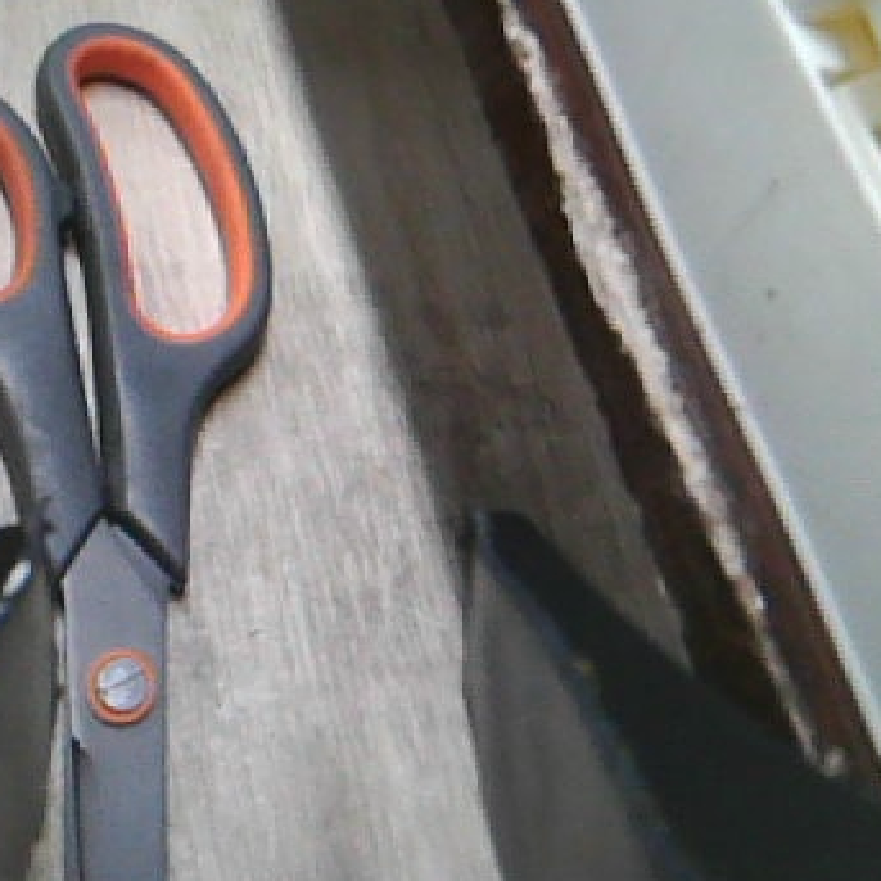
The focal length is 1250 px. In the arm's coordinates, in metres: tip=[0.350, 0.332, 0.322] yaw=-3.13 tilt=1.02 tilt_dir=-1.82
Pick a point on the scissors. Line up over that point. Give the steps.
Scissors: at (104, 509)
Where the gripper would land: (61, 797)
Error right in the image ≈ 0.001 m
Error up in the image ≈ 0.039 m
Image right, in the arm's axes = (cos(yaw), sin(yaw)) = (cos(-3.13), sin(-3.13)) = (-1.000, -0.012)
Image up, in the arm's axes = (-sin(yaw), cos(yaw)) = (0.012, -1.000)
Move = error right × image right + error up × image up = 0.001 × (-1.000, -0.012) + 0.039 × (0.012, -1.000) = (-0.001, -0.039) m
Target = tip + move = (0.350, 0.332) + (-0.001, -0.039) = (0.349, 0.293) m
Distance to move = √((-0.001)² + (-0.039)²) = 0.039 m
Lined up to begin with (within 0.02 m)? 0.039 ≥ 0.02, so no
